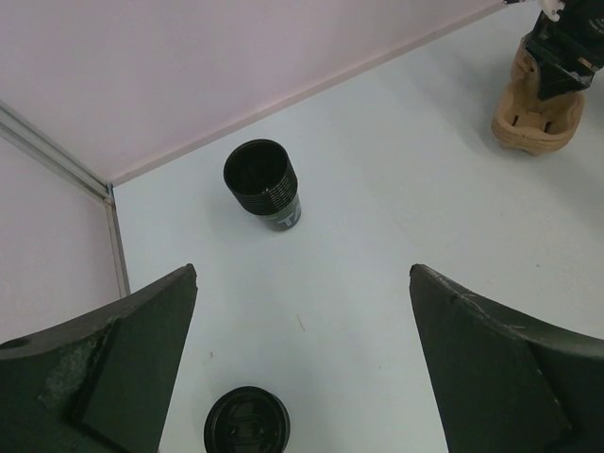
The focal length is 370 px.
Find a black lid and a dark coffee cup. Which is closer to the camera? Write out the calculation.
Black lid: at (248, 420), depth ≈ 42.6 cm
Dark coffee cup: at (260, 178), depth ≈ 54.4 cm
Comparison: 42.6 < 54.4
Answer: black lid
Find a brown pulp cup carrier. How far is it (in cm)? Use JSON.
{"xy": [535, 126], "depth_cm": 55.2}
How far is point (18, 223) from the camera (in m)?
0.50
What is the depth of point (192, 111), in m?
0.67
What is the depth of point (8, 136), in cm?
54.7
